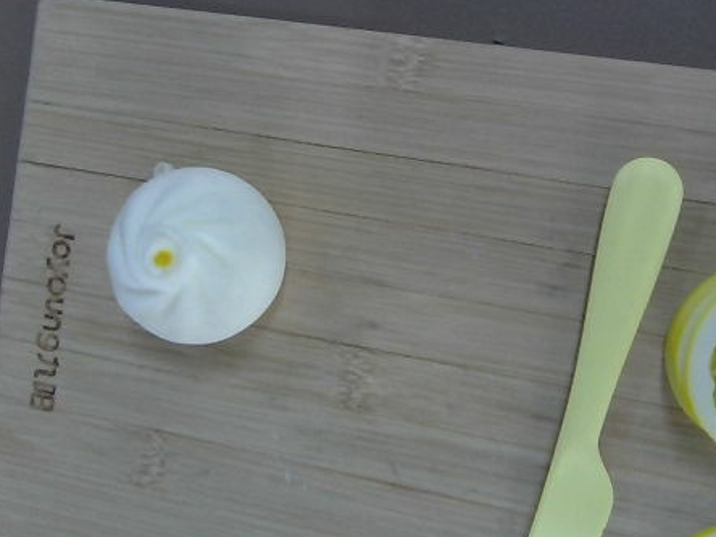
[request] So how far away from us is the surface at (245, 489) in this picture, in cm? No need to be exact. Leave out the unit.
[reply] 28
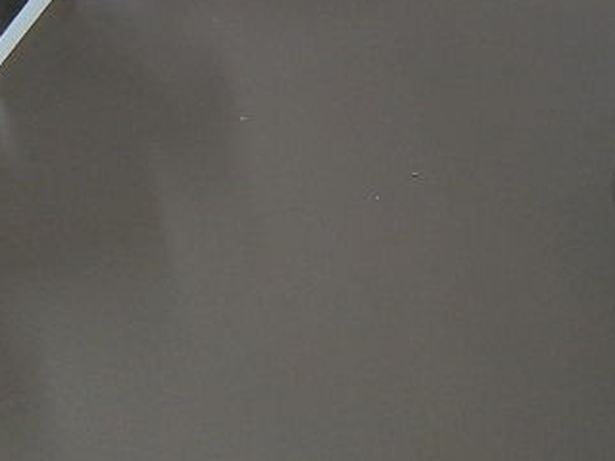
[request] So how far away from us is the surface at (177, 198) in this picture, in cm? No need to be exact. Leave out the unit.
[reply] 45
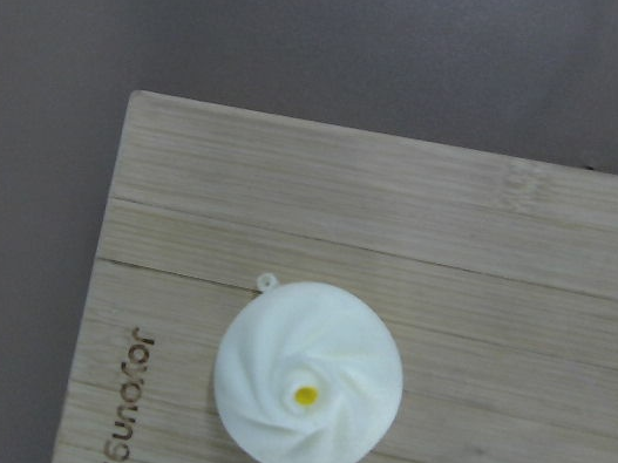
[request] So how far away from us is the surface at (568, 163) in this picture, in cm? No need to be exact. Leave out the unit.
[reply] 20
